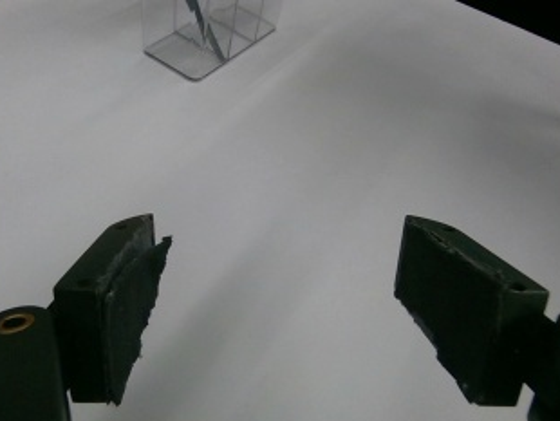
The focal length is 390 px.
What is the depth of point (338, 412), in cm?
19.2
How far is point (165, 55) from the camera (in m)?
0.314
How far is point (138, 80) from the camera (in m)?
0.305
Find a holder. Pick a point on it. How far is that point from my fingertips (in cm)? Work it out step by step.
Where the fingertips would meet: pixel (277, 242), depth ≈ 11.4 cm
Holder: pixel (196, 60), depth ≈ 31.3 cm
Ahead = object depth - fingertip depth = 31.3 - 11.4 = 19.9 cm
Right of the fingertips ≈ -4.8 cm
Down from the fingertips ≈ -13.2 cm
Straight-line distance = √(ahead² + right² + down²) = √(19.9² + (-4.8)² + (-13.2)²) = 24.4 cm
